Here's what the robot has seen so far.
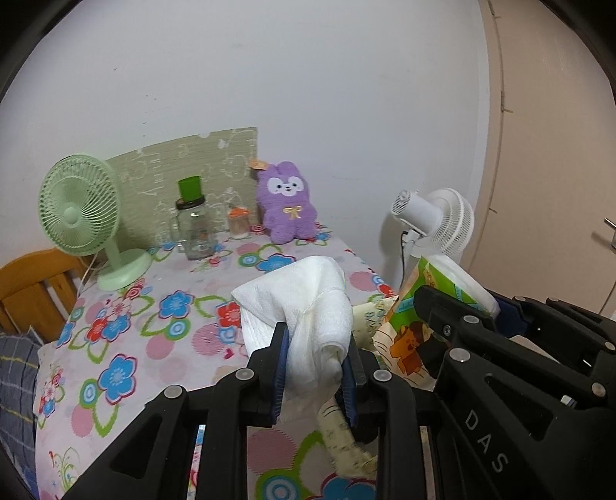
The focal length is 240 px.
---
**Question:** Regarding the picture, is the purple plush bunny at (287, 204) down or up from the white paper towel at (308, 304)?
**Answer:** Up.

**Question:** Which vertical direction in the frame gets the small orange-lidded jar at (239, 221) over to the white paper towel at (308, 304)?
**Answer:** Down.

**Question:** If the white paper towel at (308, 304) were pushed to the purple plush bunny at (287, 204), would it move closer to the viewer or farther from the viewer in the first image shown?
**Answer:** Farther.

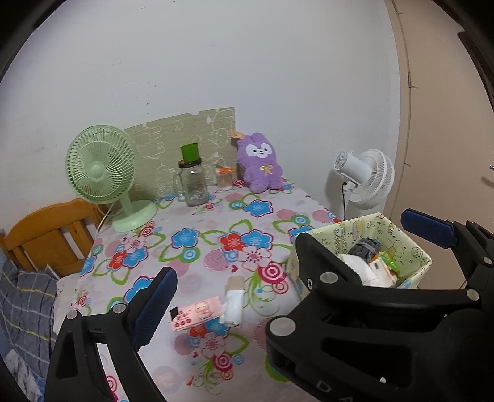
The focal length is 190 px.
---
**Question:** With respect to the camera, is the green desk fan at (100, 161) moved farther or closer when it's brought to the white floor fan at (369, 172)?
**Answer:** Farther.

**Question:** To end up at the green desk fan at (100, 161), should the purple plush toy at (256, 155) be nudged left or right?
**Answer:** Left.

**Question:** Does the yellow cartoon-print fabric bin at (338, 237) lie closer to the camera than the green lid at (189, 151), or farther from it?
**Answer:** Closer.

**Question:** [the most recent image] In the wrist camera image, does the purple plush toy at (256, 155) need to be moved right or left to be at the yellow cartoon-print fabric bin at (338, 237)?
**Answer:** Right.

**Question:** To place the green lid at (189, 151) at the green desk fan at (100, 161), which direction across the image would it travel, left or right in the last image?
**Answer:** Left.

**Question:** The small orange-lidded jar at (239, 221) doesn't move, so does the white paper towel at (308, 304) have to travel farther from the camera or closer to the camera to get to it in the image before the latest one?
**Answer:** Farther.

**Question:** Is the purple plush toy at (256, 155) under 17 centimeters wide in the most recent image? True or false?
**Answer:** True.

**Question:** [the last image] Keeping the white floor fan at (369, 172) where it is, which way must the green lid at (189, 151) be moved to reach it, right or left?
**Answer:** Right.

